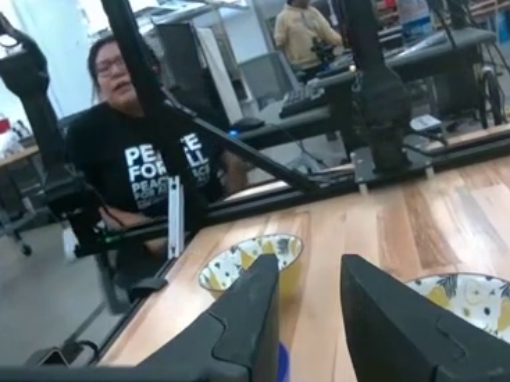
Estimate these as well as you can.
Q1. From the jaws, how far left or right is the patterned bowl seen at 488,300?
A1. 152 mm right

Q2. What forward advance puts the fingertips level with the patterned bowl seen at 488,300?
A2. 183 mm

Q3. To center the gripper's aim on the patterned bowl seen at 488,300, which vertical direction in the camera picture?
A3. down

